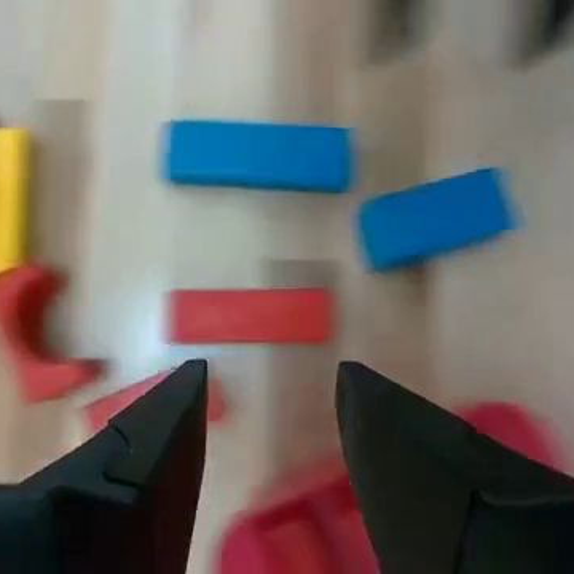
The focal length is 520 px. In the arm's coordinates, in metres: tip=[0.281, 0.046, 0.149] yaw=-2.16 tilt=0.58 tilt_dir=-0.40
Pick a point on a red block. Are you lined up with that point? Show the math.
Red block: pixel (255, 316)
Where the gripper would land: (286, 396)
Gap right in the picture ≈ -0.012 m
Gap up in the picture ≈ 0.036 m
Picture right, in the arm's axes = (cos(yaw), sin(yaw)) = (cos(-2.16), sin(-2.16)) = (-0.556, -0.831)
Picture up, in the arm's axes = (-sin(yaw), cos(yaw)) = (0.831, -0.556)
Move = gap right × picture right + gap up × picture up = -0.012 × (-0.556, -0.831) + 0.036 × (0.831, -0.556) = (0.037, -0.010) m
Target = tip + move = (0.281, 0.046) + (0.037, -0.010) = (0.318, 0.036) m
Distance to move = √(0.037² + (-0.010)²) = 0.038 m
Lined up (within 0.02 m)? 0.038 ≥ 0.02, so no
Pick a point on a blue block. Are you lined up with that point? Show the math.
Blue block: pixel (241, 153)
Where the gripper would land: (286, 396)
Gap right in the picture ≈ -0.017 m
Gap up in the picture ≈ 0.114 m
Picture right, in the arm's axes = (cos(yaw), sin(yaw)) = (cos(-2.16), sin(-2.16)) = (-0.556, -0.831)
Picture up, in the arm's axes = (-sin(yaw), cos(yaw)) = (0.831, -0.556)
Move = gap right × picture right + gap up × picture up = -0.017 × (-0.556, -0.831) + 0.114 × (0.831, -0.556) = (0.104, -0.049) m
Target = tip + move = (0.281, 0.046) + (0.104, -0.049) = (0.385, -0.003) m
Distance to move = √(0.104² + (-0.049)²) = 0.115 m
Lined up (within 0.02 m)? 0.115 ≥ 0.02, so no
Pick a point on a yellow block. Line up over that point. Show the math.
Yellow block: pixel (0, 145)
Where the gripper would land: (286, 396)
Gap right in the picture ≈ -0.137 m
Gap up in the picture ≈ 0.122 m
Picture right, in the arm's axes = (cos(yaw), sin(yaw)) = (cos(-2.16), sin(-2.16)) = (-0.556, -0.831)
Picture up, in the arm's axes = (-sin(yaw), cos(yaw)) = (0.831, -0.556)
Move = gap right × picture right + gap up × picture up = -0.137 × (-0.556, -0.831) + 0.122 × (0.831, -0.556) = (0.178, 0.046) m
Target = tip + move = (0.281, 0.046) + (0.178, 0.046) = (0.459, 0.092) m
Distance to move = √(0.178² + 0.046²) = 0.184 m
Lined up already (within 0.02 m)? 0.184 ≥ 0.02, so no
